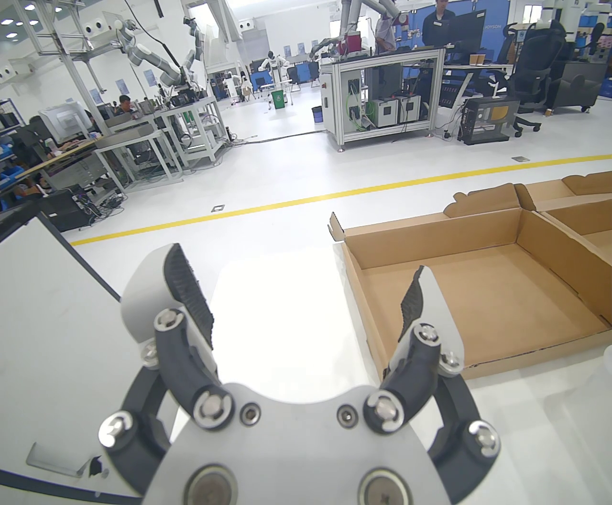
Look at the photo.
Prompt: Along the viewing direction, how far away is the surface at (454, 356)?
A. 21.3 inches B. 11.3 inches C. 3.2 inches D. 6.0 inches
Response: C.

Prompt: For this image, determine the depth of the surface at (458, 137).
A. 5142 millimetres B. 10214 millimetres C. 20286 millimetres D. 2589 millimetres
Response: D.

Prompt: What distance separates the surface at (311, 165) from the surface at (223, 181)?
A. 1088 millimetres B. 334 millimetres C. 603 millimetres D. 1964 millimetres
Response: A.

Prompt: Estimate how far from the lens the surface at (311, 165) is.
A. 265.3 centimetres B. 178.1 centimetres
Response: A.

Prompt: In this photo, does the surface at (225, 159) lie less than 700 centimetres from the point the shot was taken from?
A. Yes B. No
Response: A.

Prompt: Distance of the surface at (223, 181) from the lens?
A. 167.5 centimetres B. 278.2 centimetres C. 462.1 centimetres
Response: B.

